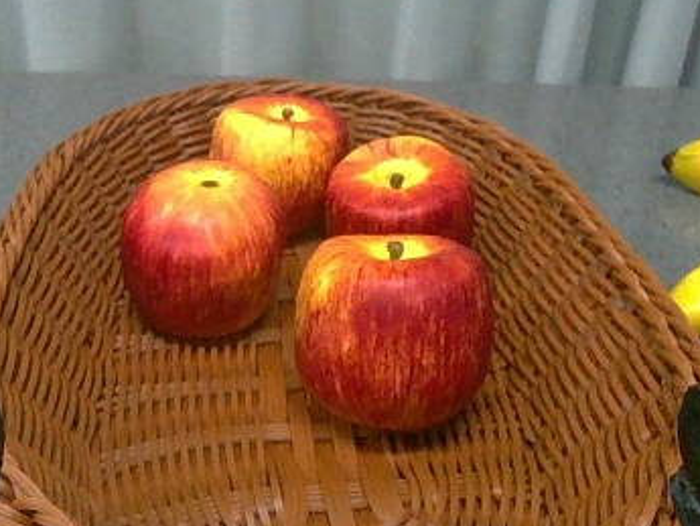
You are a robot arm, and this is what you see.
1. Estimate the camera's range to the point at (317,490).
0.275 metres.
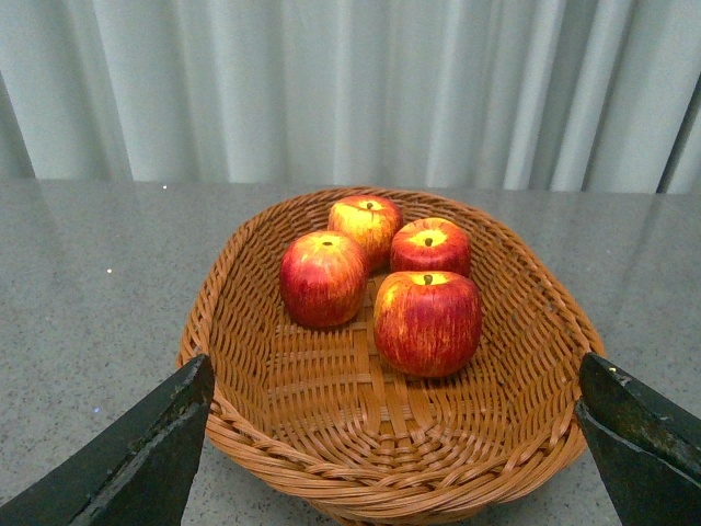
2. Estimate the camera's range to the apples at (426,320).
0.258 metres.
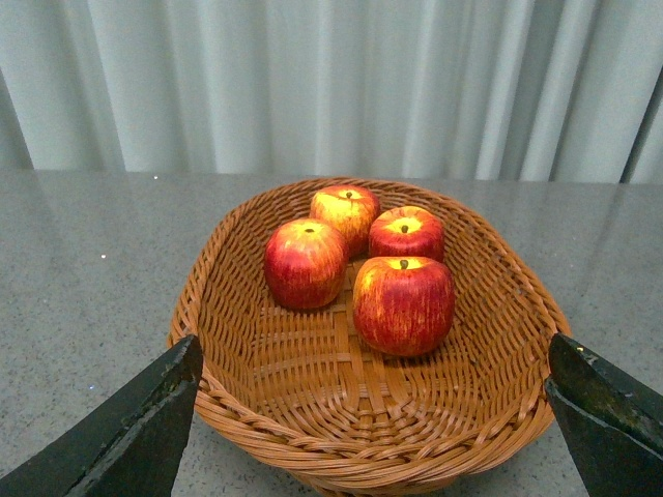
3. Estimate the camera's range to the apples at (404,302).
0.259 metres.
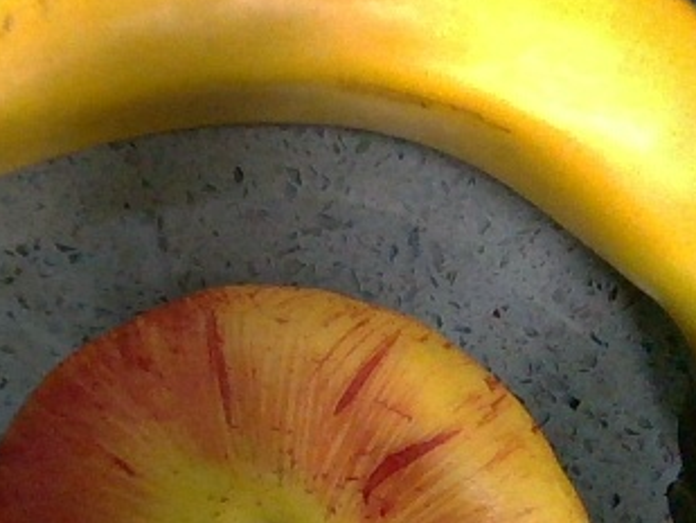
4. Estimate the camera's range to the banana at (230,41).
0.122 metres.
